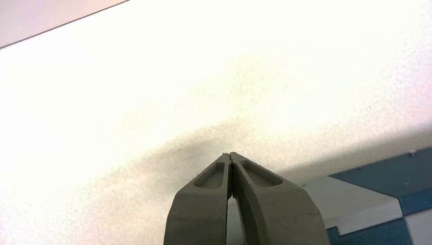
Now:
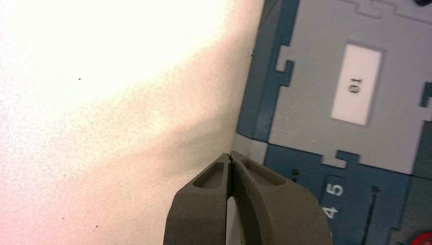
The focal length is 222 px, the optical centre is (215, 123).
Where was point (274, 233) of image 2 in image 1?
on the gripper
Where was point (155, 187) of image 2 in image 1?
out of view
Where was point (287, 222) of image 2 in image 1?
on the gripper
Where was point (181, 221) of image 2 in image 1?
on the gripper
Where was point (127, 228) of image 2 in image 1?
out of view
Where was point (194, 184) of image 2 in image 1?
on the gripper
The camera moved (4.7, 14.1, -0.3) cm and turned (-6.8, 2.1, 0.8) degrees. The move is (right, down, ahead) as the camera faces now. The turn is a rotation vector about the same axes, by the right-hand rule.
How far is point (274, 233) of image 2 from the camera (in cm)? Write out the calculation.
Same point in image 1: it moves with the camera, so can't triangulate
Depth: about 6.9 cm
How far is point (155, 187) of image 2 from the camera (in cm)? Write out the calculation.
Same point in image 1: out of view, so can't triangulate
Depth: about 21.5 cm
